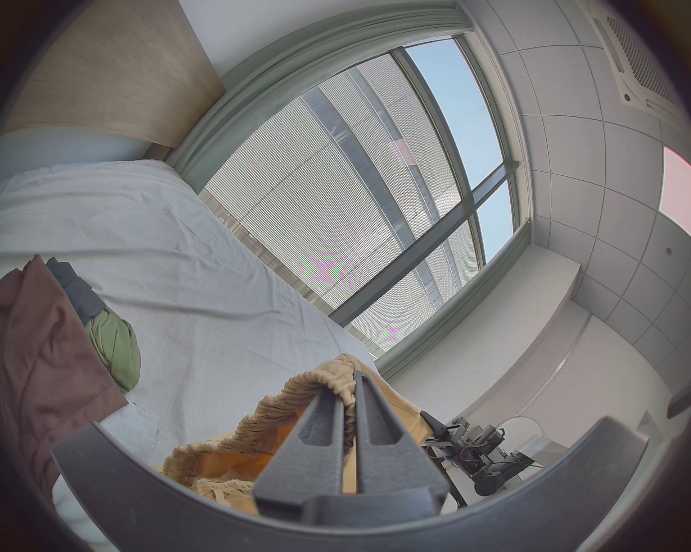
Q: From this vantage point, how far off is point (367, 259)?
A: The depth is 147.7 centimetres.
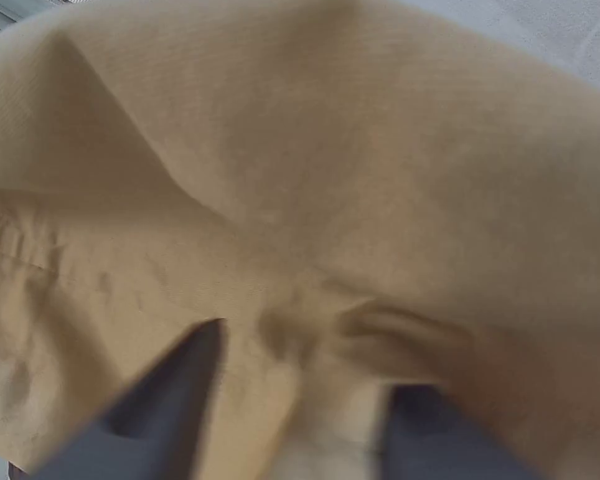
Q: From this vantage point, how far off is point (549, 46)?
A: The depth is 9.5 centimetres.
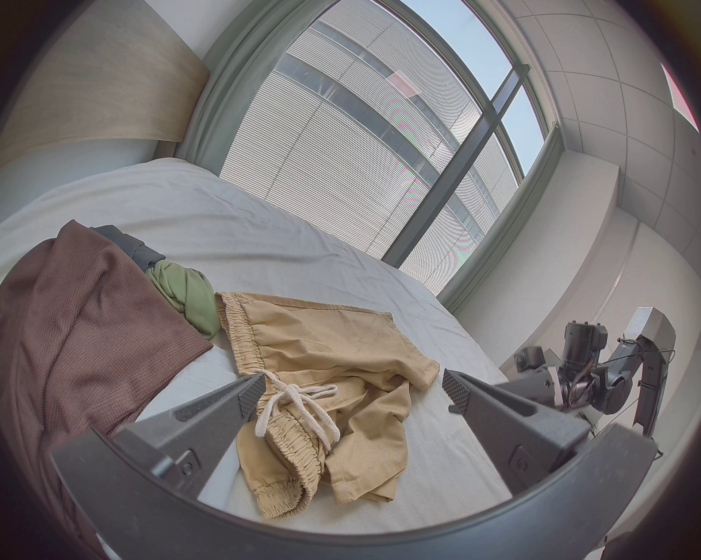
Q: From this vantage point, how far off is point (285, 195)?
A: The depth is 105.4 centimetres.
